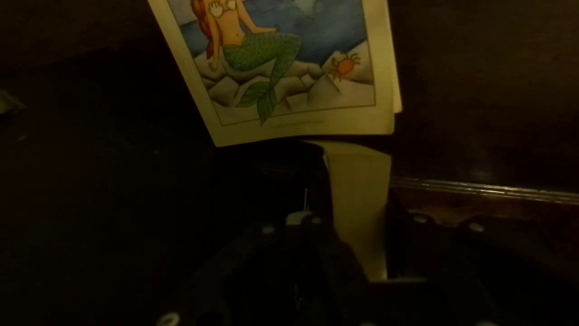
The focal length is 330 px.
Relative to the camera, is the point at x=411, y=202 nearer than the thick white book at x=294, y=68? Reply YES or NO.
NO
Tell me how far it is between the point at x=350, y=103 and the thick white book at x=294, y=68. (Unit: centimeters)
It comes to 3.7 cm.
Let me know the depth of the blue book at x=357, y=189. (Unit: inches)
Roughly 5.8 in from the viewpoint.
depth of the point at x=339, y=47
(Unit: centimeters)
Estimated at 17.0 cm.
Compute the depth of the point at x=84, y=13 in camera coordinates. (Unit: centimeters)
Roughly 21.3 cm.
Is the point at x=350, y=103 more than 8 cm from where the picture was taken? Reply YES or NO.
YES
